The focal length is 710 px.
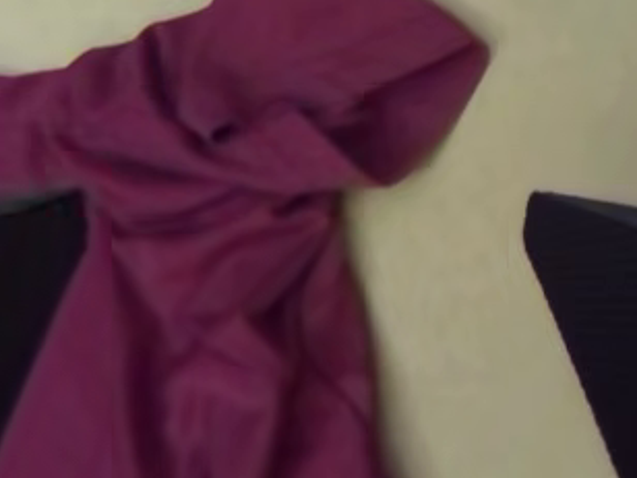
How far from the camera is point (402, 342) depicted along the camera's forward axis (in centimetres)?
27.6

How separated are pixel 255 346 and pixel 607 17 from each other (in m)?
0.20

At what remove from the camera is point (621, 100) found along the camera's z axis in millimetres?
279

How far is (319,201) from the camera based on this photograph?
0.28 m

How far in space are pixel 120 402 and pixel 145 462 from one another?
27mm

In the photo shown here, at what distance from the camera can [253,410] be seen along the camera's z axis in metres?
0.26

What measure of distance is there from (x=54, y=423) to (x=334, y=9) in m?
0.21

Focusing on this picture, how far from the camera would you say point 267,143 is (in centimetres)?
28.3

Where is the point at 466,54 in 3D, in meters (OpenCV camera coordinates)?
(0.063, -0.077, 0.291)

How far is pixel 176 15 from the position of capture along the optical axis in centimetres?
32.3

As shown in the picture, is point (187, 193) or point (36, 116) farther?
point (36, 116)

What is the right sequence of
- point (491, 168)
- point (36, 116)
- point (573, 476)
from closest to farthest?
point (573, 476)
point (491, 168)
point (36, 116)

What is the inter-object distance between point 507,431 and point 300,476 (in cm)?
7.9

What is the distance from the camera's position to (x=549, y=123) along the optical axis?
0.28 meters

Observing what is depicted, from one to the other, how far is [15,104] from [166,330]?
5.44 inches

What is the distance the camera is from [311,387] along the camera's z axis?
0.880 ft

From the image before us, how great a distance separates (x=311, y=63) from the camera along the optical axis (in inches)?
11.26

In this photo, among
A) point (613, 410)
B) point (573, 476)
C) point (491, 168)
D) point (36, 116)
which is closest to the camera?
point (613, 410)

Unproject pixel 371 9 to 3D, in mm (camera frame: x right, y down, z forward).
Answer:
(23, -96, 287)

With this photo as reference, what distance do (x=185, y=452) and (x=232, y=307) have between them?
6.3cm

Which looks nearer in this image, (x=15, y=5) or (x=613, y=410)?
(x=613, y=410)

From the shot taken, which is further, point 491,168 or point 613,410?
point 491,168

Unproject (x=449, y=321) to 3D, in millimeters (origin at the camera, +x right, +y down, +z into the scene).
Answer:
(50, 34, 274)
